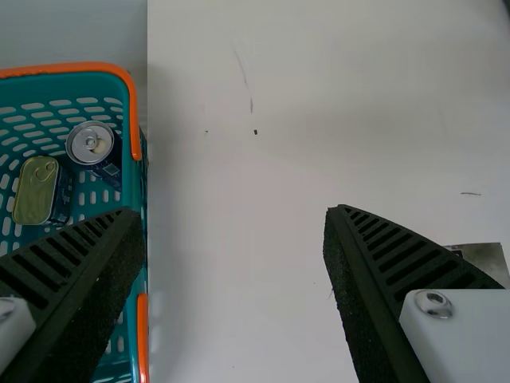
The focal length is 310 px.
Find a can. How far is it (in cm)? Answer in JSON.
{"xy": [92, 144], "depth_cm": 34.9}
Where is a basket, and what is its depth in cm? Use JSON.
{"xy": [46, 99], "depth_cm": 37.3}
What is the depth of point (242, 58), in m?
0.396
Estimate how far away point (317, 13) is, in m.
0.416
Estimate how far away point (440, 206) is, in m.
0.348
